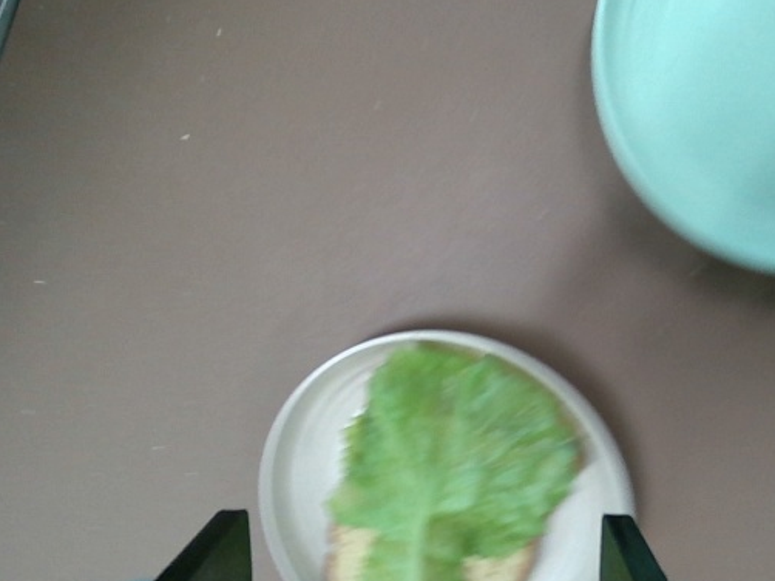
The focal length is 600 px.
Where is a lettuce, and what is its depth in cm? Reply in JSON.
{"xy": [462, 447], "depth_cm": 29.8}
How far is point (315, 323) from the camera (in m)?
0.345
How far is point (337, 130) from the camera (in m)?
0.322
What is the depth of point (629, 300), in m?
0.304
